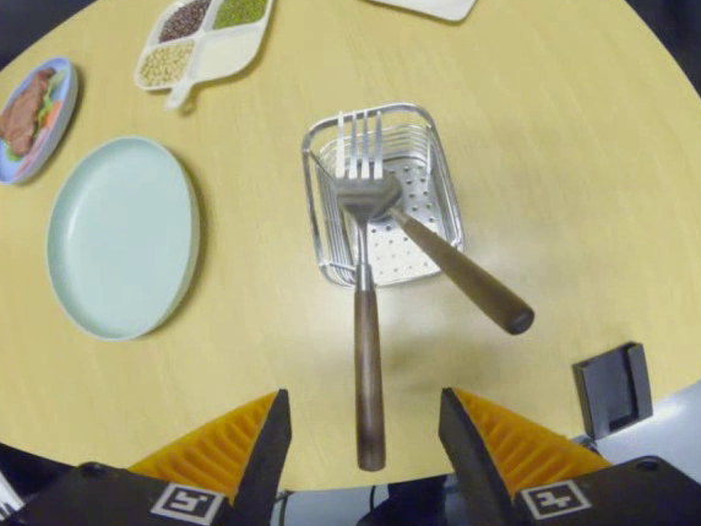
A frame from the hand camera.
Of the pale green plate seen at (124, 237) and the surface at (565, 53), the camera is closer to the surface at (565, 53).
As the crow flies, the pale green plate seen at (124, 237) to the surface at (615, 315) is 42.9 centimetres.
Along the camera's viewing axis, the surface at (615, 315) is 24.6 centimetres out.
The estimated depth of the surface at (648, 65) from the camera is 24.9 centimetres.
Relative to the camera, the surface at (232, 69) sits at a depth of 32.1 centimetres.
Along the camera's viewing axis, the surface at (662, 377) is 23.0 centimetres out.
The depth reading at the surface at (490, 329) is 26.6 centimetres.
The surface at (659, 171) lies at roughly 24.5 centimetres from the camera.
